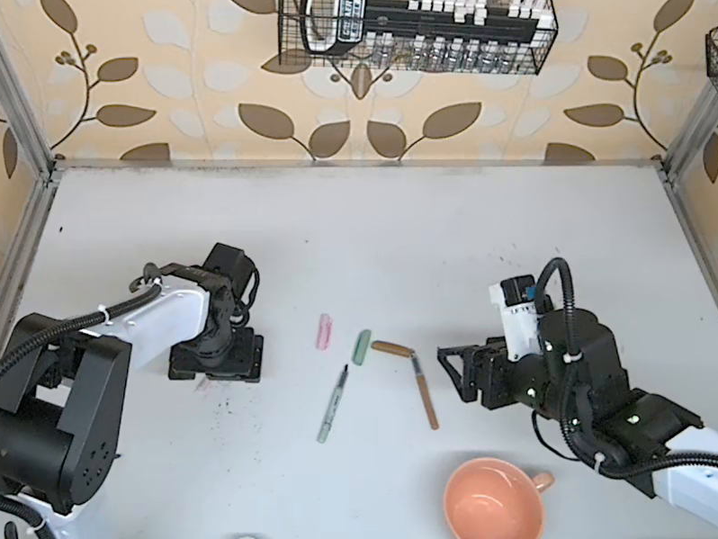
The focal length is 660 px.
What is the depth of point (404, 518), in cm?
83.3
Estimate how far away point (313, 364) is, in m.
0.98
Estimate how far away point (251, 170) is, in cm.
121.9
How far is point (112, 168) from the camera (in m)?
1.23
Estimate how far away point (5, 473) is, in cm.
50.1
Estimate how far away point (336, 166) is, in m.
1.26
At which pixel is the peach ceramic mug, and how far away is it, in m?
(492, 507), 0.835 m
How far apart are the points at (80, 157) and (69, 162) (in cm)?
2.3
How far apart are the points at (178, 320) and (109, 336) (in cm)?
12.0
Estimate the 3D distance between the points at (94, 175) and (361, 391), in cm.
64.5
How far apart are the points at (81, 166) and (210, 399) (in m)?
0.56
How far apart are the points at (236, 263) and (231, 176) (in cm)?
43.7
